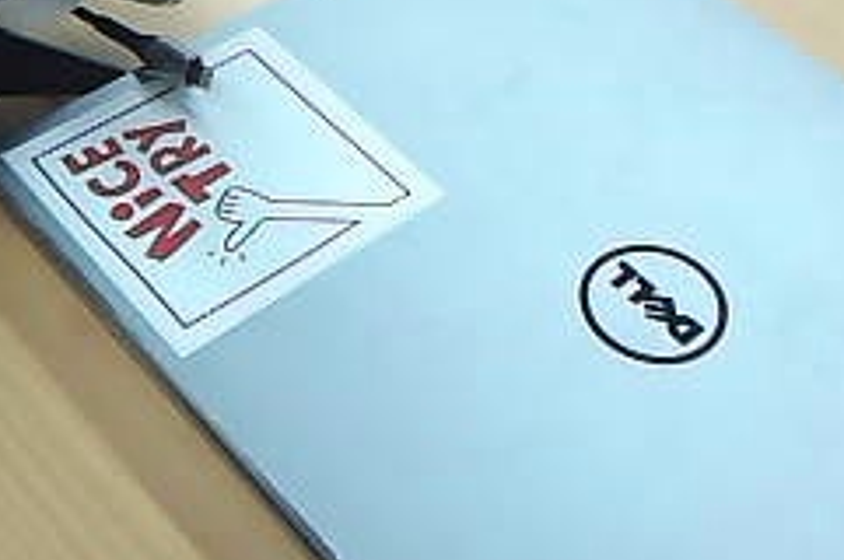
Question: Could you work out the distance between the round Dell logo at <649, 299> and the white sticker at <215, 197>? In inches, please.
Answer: 4.9 inches

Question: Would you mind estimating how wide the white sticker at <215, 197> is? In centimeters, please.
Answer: 9.0 centimeters

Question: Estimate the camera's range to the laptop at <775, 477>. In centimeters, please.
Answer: 39.4 centimeters

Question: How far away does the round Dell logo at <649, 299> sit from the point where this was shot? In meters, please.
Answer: 0.432 meters

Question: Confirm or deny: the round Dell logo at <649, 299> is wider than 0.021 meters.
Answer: yes

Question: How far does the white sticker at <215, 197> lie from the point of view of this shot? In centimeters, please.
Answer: 44.7 centimeters

